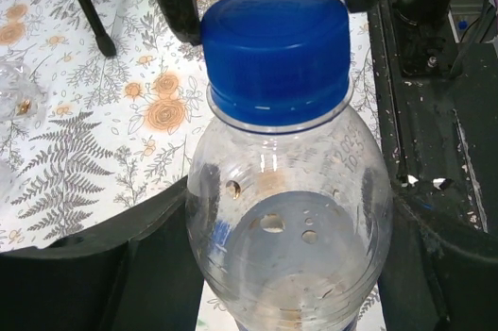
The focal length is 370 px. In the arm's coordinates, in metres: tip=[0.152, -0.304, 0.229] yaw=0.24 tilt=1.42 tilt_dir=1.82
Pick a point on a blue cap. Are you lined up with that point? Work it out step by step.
Blue cap: at (276, 41)
Going straight down, the gripper lands at: (291, 175)
Offset right in the picture: about 0.001 m
Offset up in the picture: about -0.016 m, ignoring height (the point only appears above the landing spot because of the viewpoint)
Picture right, in the arm's axes = (cos(yaw), sin(yaw)) = (cos(0.24), sin(0.24)) = (0.971, 0.238)
Picture up, in the arm's axes = (-sin(yaw), cos(yaw)) = (-0.238, 0.971)
Move = offset right * picture right + offset up * picture up = 0.001 * (0.971, 0.238) + (-0.016) * (-0.238, 0.971) = (0.005, -0.015) m
Target = tip + move = (0.152, -0.304) + (0.005, -0.015) = (0.157, -0.319) m
Length of the move = sqrt(0.005^2 + (-0.015)^2) = 0.016 m
Lined up (within 0.02 m)? 0.016 < 0.02, so yes
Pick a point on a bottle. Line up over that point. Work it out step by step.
Bottle: at (288, 188)
Going straight down, the gripper lands at: (291, 175)
Offset right in the picture: about 0.003 m
Offset up in the picture: about -0.031 m
Picture right, in the arm's axes = (cos(yaw), sin(yaw)) = (cos(0.24), sin(0.24)) = (0.971, 0.238)
Picture up, in the arm's axes = (-sin(yaw), cos(yaw)) = (-0.238, 0.971)
Move = offset right * picture right + offset up * picture up = 0.003 * (0.971, 0.238) + (-0.031) * (-0.238, 0.971) = (0.010, -0.029) m
Target = tip + move = (0.152, -0.304) + (0.010, -0.029) = (0.162, -0.333) m
Length of the move = sqrt(0.010^2 + (-0.029)^2) = 0.031 m
Already lined up (within 0.02 m)? 0.031 >= 0.02, so no
